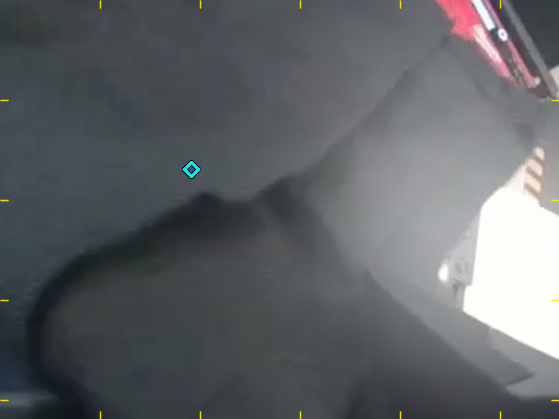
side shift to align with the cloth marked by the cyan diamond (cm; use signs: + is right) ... -2
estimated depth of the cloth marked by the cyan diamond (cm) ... 10
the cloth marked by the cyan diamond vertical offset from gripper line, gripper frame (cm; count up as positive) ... +3
